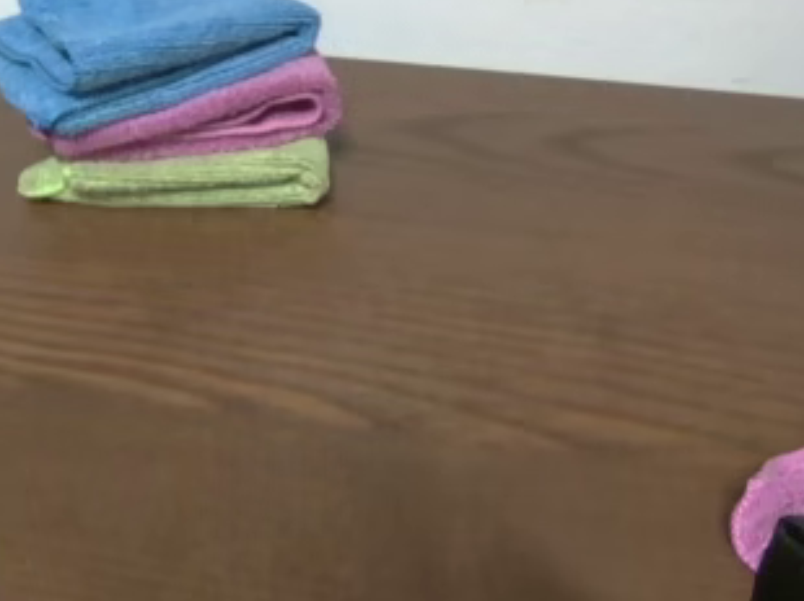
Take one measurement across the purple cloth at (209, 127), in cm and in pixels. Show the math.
Real size ≈ 12.5 cm
Edges: (104, 159), (337, 89)
Size in the image = √((337 − 104)² + (159 − 89)²) = 243 px
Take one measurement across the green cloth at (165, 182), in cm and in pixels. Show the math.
Real size ≈ 15.4 cm
Edges: (24, 194), (327, 170)
Size in the image = √((327 − 24)² + (194 − 170)²) = 304 px
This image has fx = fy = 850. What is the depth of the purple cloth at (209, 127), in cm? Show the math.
Depth = focal length × real size / size in the image = 850 × 12.5 / 243 = 43.7 cm
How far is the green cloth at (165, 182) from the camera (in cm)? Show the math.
Depth = focal length × real size / size in the image = 850 × 15.4 / 304 = 43.1 cm
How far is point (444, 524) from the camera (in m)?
0.283
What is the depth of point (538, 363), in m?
0.350
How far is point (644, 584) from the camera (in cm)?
26.8
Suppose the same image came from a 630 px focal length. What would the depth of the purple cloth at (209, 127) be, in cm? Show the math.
Depth = focal length × real size / size in the image = 630 × 12.5 / 243 = 32.4 cm
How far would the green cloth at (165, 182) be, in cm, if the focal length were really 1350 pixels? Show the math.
Depth = focal length × real size / size in the image = 1350 × 15.4 / 304 = 68.4 cm
